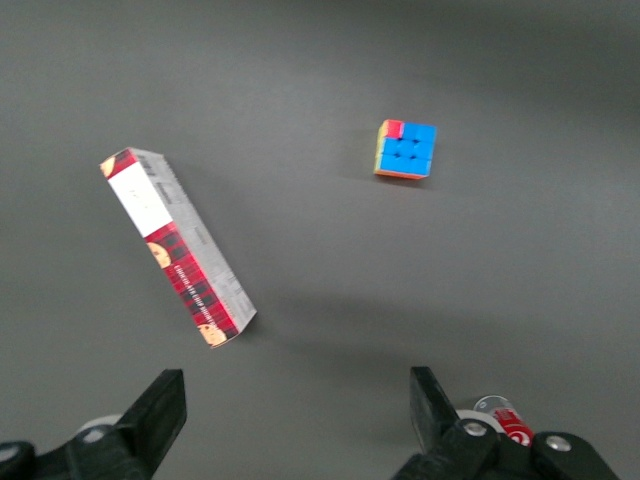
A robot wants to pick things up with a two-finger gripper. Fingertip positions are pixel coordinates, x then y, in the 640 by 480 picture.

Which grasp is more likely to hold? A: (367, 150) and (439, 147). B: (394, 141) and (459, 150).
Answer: A

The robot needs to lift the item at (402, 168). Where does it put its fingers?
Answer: [[370, 147], [435, 156]]

